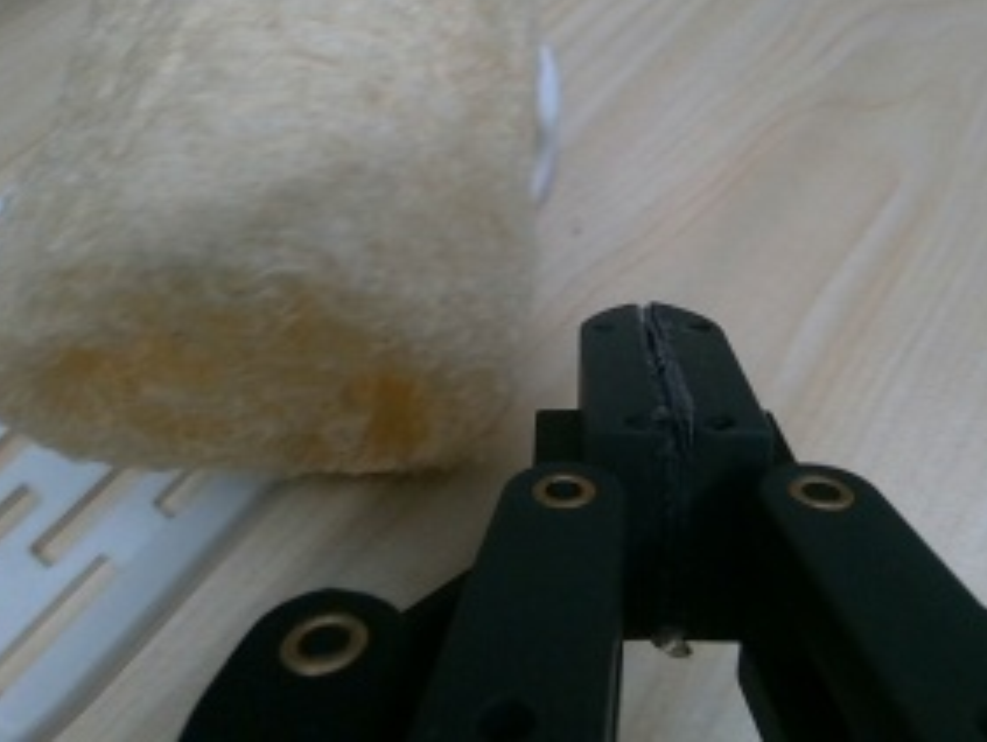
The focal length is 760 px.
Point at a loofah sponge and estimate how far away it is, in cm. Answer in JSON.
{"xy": [239, 302], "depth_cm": 7.8}
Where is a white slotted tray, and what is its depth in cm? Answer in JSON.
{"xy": [19, 554], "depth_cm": 11.6}
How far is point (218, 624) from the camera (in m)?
0.115
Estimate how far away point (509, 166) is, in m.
0.103
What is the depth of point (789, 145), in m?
0.163
